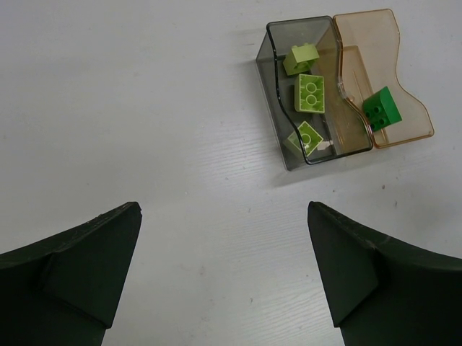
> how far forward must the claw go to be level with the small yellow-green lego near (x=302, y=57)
Looks like 9.5 inches.
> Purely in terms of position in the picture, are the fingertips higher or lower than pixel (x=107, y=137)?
In the picture, the fingertips appear lower than pixel (x=107, y=137).
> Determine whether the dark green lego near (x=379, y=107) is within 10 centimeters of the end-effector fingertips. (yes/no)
no
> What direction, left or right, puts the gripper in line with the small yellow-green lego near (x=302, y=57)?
Pretty sure it's right.
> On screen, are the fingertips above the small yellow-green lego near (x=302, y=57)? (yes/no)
No.
